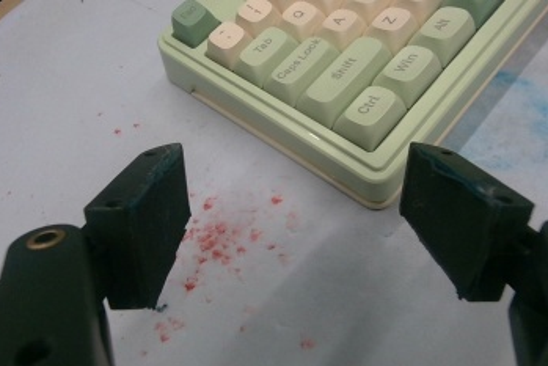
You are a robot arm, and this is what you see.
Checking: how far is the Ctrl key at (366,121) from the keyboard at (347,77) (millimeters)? The distance is about 22 mm.
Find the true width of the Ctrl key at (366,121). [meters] 0.023 m wide.
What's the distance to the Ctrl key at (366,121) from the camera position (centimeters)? 11.9 cm from the camera.
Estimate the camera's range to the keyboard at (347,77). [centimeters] 13.0 cm from the camera.
